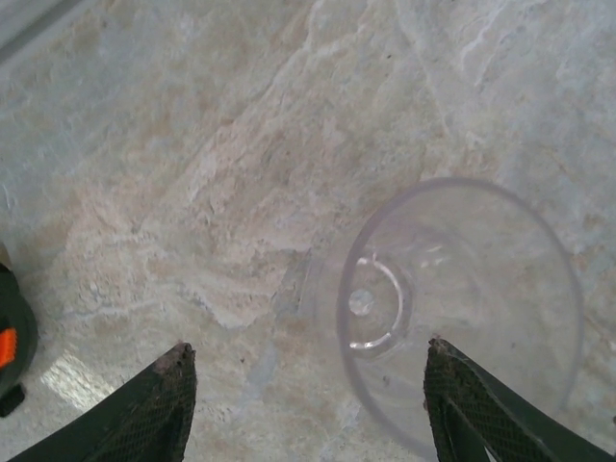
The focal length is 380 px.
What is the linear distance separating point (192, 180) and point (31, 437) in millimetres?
128

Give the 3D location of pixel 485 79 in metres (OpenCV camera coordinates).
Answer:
(0.114, -0.098, 0.238)

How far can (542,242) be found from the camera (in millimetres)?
231

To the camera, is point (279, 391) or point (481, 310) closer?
point (279, 391)

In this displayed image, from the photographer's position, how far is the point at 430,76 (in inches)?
8.96

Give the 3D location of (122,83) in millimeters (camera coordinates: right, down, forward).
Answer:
(-90, -73, 182)

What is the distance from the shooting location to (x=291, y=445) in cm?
17.8

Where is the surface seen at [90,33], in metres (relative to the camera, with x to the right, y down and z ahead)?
(-0.105, -0.097, 0.182)

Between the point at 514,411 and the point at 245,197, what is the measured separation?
0.151 m

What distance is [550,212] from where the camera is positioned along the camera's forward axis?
0.236 metres

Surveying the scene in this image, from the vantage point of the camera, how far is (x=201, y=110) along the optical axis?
19.0 cm

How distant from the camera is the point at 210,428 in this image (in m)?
0.171

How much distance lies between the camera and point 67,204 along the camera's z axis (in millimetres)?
169

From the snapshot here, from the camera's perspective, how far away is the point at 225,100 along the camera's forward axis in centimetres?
19.4

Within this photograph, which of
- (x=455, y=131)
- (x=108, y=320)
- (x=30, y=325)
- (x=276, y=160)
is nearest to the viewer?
(x=30, y=325)

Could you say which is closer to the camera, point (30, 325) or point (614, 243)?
point (30, 325)

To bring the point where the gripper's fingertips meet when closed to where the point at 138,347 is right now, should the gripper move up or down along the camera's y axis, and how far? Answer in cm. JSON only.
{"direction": "down", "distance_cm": 1.9}

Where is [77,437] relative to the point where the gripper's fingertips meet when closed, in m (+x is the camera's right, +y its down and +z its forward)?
(-0.035, -0.003, -0.041)

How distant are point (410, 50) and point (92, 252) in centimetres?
20.7

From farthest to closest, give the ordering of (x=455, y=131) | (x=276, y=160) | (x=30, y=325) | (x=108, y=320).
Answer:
(x=455, y=131) → (x=276, y=160) → (x=108, y=320) → (x=30, y=325)

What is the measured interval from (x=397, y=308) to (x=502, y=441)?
0.470 feet

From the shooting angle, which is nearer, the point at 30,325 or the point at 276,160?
the point at 30,325

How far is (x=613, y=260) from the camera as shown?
0.244 metres

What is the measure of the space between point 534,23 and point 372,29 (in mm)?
124

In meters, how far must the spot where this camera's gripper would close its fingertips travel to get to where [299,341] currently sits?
0.093

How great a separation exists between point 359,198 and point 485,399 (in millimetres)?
147

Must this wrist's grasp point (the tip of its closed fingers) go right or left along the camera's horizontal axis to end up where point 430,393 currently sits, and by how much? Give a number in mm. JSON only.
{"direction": "right", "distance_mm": 29}
